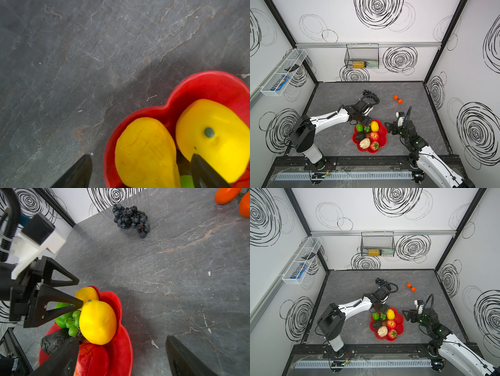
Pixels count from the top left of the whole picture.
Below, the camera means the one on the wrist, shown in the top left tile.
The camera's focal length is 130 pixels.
What is the depth value of the dull yellow teardrop fruit at pixel x=144, y=156? (Unit: centimeters)
Answer: 9.6 cm
